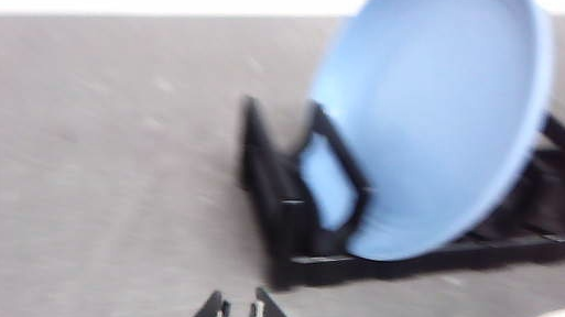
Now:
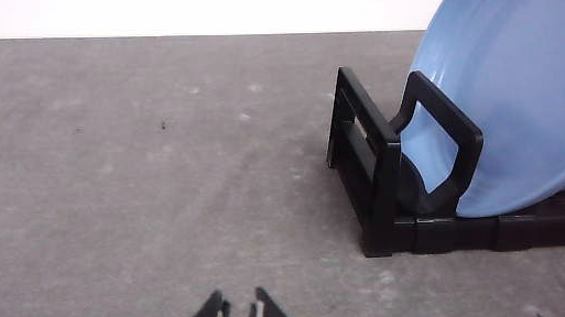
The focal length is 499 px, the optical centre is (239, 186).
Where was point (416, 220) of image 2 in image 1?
[318, 259]
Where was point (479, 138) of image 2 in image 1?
[373, 190]
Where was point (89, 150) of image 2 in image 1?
out of view
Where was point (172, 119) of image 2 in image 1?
[77, 127]
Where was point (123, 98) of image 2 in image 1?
[22, 99]
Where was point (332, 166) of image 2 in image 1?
[244, 188]
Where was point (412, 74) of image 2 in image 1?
[318, 105]
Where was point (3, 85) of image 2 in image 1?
out of view
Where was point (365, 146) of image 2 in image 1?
[273, 181]
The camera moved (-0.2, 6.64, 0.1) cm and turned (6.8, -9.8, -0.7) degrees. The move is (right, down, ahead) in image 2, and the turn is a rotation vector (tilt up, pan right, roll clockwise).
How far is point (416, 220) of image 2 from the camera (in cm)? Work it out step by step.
Match in image 1: (318, 259)
Lens distortion: small
Without the rotation = (318, 259) rotated by (-6.8, 9.8, 0.7) degrees = (411, 327)
Disparity in y = 327 − 220 = 107 px
Pixels from centre = 327 − 186 = 141 px
Depth = (focal length × move down − pixels from centre × move ahead) ÷ disparity = (499 × 6.64 − 141 × 0.1) ÷ 107 = (3313.36 − 14.1) ÷ 107 = 3299.26 ÷ 107 = 30.8 cm
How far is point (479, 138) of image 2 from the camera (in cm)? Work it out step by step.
Match in image 1: (373, 190)
Lens distortion: small
Without the rotation = (373, 190) rotated by (-6.8, 9.8, 0.7) degrees = (471, 254)
Disparity in y = 254 − 138 = 116 px
Pixels from centre = 254 − 186 = 68 px
Depth = (focal length × move down − pixels from centre × move ahead) ÷ disparity = (499 × 6.64 − 68 × 0.1) ÷ 116 = (3313.36 − 6.8) ÷ 116 = 3306.56 ÷ 116 = 28.5 cm
